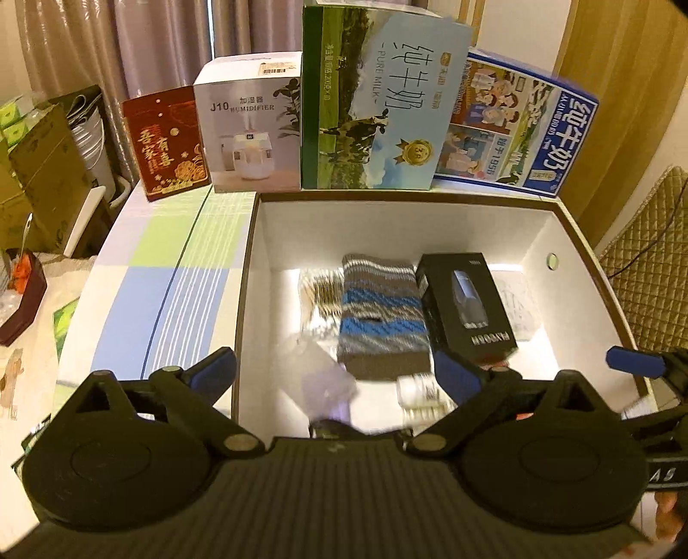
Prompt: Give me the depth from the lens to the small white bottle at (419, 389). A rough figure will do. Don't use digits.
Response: Two hundred eighty-nine millimetres

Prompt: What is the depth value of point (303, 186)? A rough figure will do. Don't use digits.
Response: Four hundred sixty-five millimetres

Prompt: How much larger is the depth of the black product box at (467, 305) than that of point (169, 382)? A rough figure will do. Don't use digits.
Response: Two hundred twenty millimetres

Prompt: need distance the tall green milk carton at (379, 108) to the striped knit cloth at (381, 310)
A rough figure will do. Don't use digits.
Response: Two hundred fifty-two millimetres

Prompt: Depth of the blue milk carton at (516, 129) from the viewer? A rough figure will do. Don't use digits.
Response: Four hundred twenty millimetres

